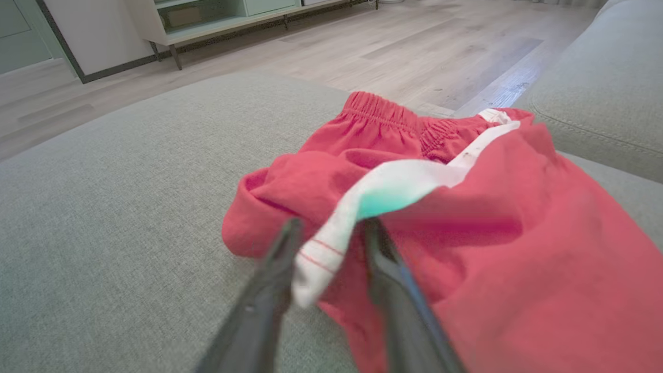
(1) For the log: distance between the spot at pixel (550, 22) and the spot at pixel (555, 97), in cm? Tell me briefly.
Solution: About 235.7 cm.
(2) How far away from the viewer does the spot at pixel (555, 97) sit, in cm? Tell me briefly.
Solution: Its depth is about 39.8 cm.
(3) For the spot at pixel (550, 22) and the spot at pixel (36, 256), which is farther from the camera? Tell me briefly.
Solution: The spot at pixel (550, 22), I'd say.
